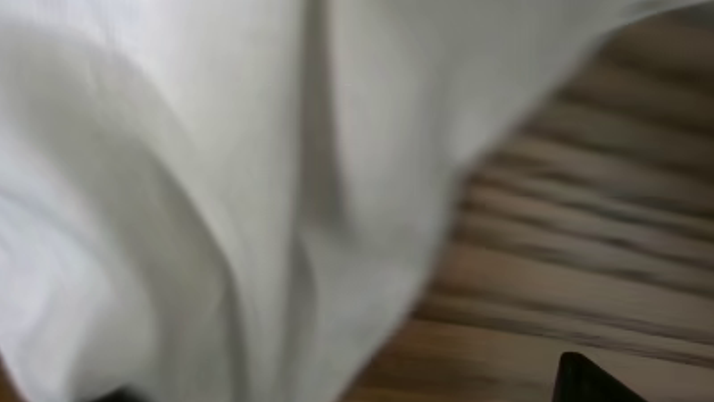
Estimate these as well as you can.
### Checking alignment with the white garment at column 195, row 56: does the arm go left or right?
left

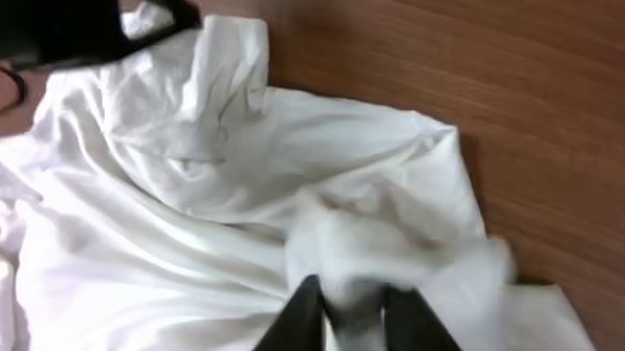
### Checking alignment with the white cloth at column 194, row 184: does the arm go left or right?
left

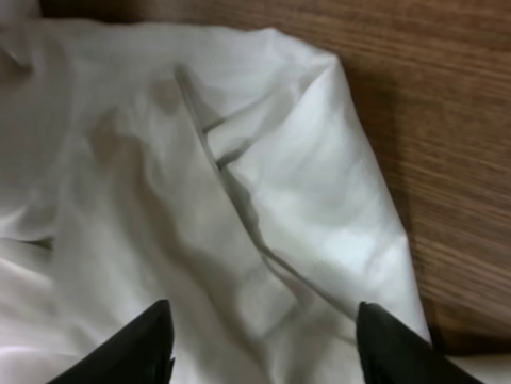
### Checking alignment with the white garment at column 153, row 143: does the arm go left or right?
left

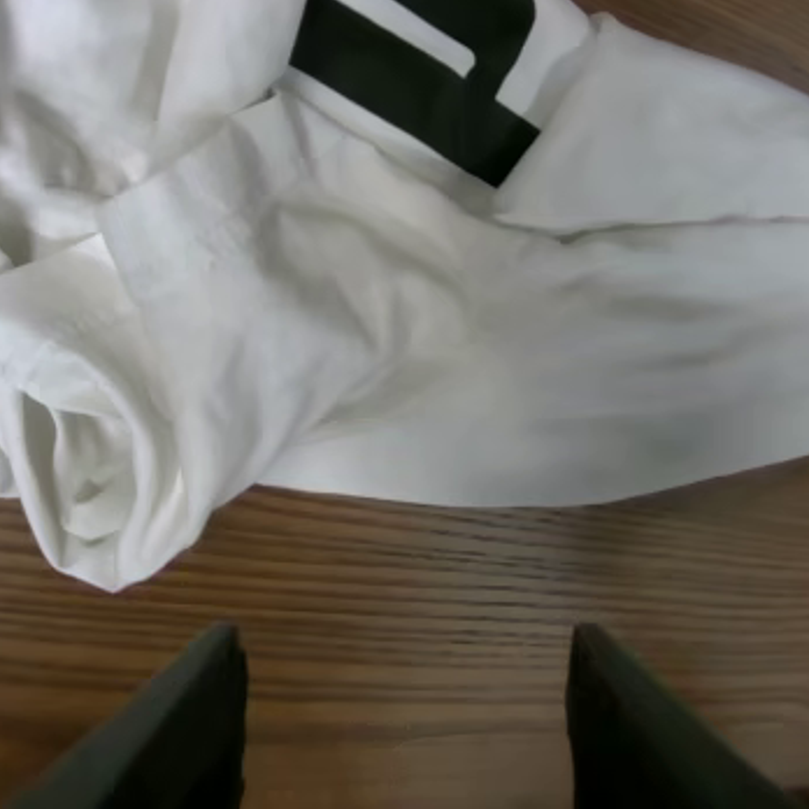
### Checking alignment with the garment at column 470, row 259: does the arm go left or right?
right

